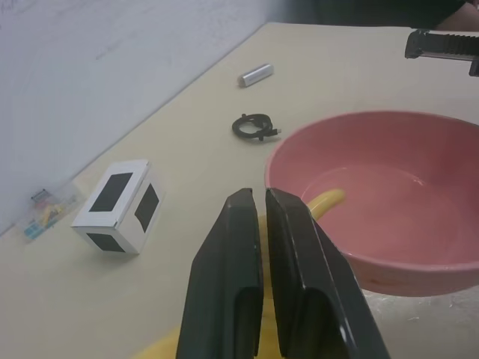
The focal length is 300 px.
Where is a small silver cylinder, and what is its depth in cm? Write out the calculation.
Location: (255, 73)
Edge pixels: (238, 84), (273, 66)
Size in pixels = √((273 − 238)² + (84 − 66)²) = 39 px
Actual size ≈ 8.8 cm
Depth = focal length × actual size ÷ size in pixels = 300 × 8.8 ÷ 39 = 67.7 cm
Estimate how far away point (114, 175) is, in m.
0.420
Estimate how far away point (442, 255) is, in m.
0.165
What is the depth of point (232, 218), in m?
0.073
